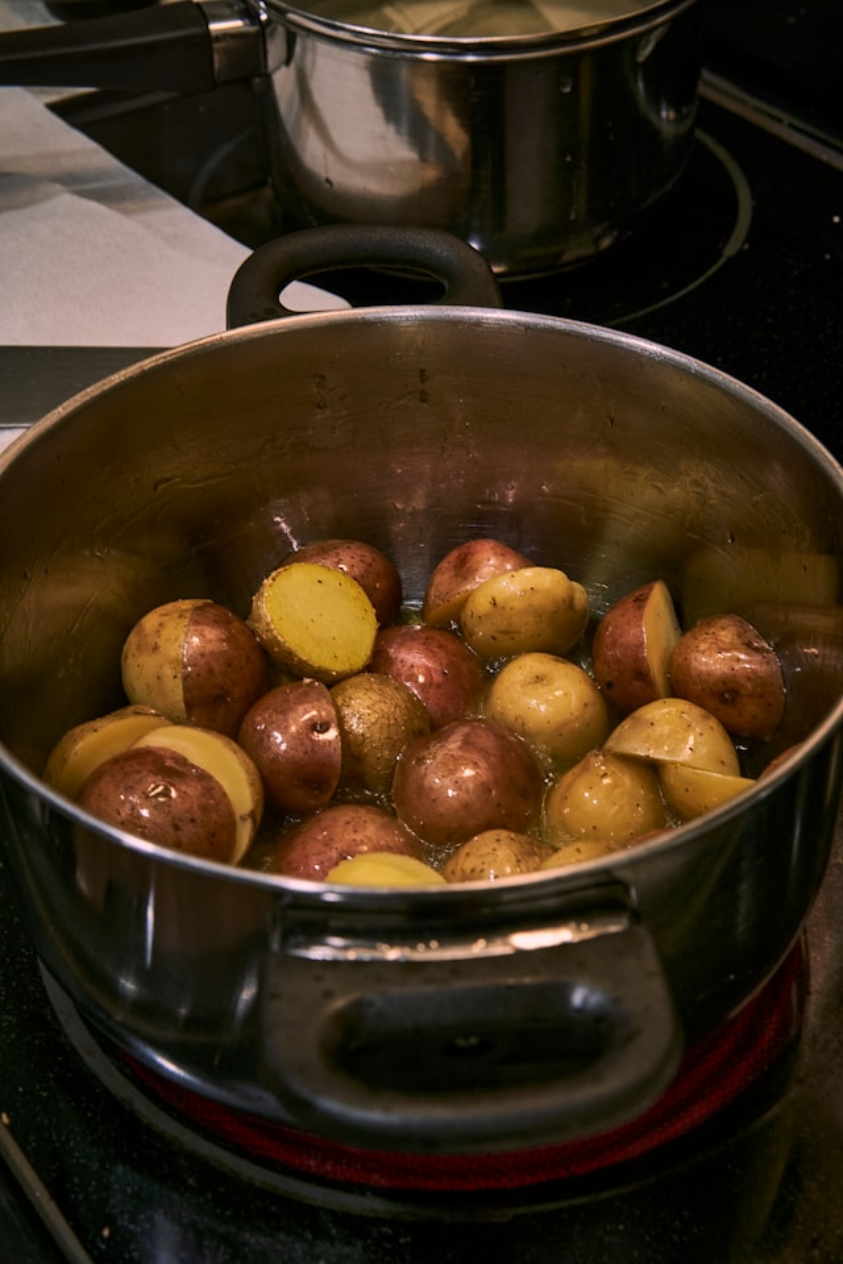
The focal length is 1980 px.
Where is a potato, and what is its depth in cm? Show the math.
Location: (163, 802)
Opposite edges: (91, 773), (236, 832)
Size in pixels = sqrt((236 - 91)**2 + (832 - 773)**2) = 157 px
Actual size ~ 4.5 cm
Depth = focal length * actual size / size in pixels = 1980 * 4.5 / 157 = 56.8 cm
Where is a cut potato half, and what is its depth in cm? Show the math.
Location: (676, 736)
Opposite edges: (617, 727), (735, 749)
Size in pixels = sqrt((735 - 617)**2 + (749 - 727)**2) = 120 px
Actual size ~ 3.8 cm
Depth = focal length * actual size / size in pixels = 1980 * 3.8 / 120 = 62.7 cm
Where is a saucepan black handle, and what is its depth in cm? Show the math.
Location: (472, 1043)
Opposite edges: (266, 1051), (677, 1031)
Size in pixels = sqrt((677 - 266)**2 + (1051 - 1031)**2) = 411 px
Actual size ~ 9.8 cm
Depth = focal length * actual size / size in pixels = 1980 * 9.8 / 411 = 47.2 cm
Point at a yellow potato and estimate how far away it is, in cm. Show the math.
Location: (219, 769)
Opposite edges: (175, 724), (260, 822)
Size in pixels = sqrt((260 - 175)**2 + (822 - 724)**2) = 130 px
Actual size ~ 4.0 cm
Depth = focal length * actual size / size in pixels = 1980 * 4.0 / 130 = 60.9 cm
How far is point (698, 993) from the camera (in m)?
0.506
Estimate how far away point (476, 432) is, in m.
0.716
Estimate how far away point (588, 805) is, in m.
0.610
